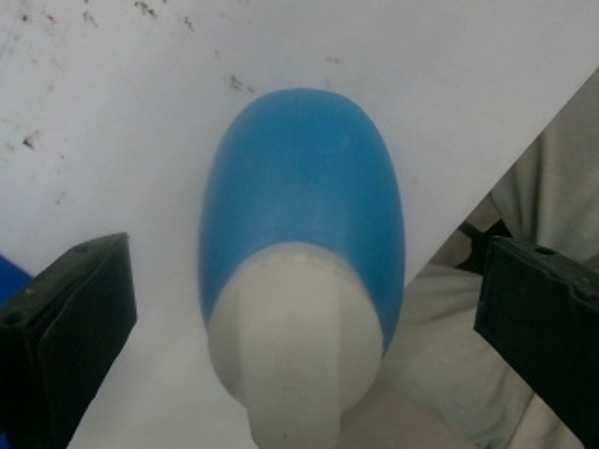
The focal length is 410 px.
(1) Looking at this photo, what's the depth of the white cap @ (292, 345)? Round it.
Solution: 6 centimeters
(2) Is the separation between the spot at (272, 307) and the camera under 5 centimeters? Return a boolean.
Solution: False
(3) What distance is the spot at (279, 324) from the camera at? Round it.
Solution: 7 centimeters
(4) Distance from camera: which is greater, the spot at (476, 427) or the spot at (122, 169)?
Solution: The spot at (476, 427)
